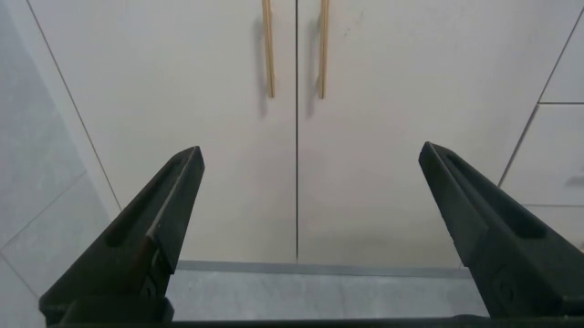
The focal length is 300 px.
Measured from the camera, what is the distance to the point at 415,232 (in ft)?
2.227

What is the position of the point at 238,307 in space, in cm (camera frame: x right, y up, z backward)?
(-14.0, -36.2, -76.8)

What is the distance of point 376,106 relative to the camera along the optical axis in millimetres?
506

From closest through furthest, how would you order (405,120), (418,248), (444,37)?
(444,37)
(405,120)
(418,248)

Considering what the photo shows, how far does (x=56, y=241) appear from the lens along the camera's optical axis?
54.1 cm

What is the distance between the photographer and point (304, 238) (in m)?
0.699

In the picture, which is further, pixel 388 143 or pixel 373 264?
pixel 373 264

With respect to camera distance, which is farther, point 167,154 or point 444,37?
point 167,154

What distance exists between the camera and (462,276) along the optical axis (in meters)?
0.812

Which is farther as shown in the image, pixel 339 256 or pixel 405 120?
pixel 339 256

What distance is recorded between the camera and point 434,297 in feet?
2.565

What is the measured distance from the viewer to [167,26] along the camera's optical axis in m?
0.443

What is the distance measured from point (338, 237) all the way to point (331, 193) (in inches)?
5.39

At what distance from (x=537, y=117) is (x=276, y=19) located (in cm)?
48.1

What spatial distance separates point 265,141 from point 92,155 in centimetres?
35.0

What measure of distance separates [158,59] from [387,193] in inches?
19.56

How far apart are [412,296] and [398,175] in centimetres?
40.1

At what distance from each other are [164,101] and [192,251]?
1.293ft

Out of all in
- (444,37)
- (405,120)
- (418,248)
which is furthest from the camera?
(418,248)

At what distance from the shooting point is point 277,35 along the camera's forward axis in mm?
446

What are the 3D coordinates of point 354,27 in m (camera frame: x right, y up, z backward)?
(0.094, 0.213, -0.437)

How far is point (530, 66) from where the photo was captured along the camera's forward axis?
1.512 feet

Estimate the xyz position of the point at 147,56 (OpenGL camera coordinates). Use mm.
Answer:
(-234, 183, -469)
